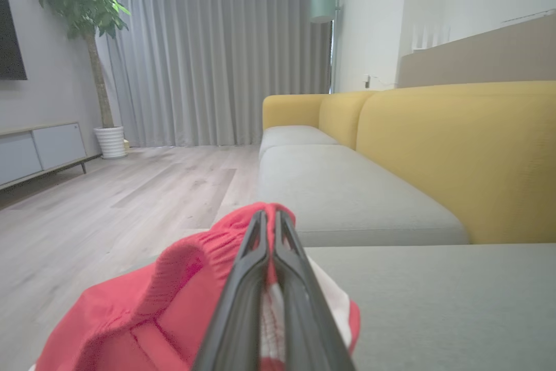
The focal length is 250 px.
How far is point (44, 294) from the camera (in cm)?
89.1
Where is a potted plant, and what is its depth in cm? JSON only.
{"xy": [109, 139], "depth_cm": 296.2}
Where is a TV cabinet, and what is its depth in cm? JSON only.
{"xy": [2, 155], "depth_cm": 161.4}
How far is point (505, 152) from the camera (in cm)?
57.2
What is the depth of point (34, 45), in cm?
216.1
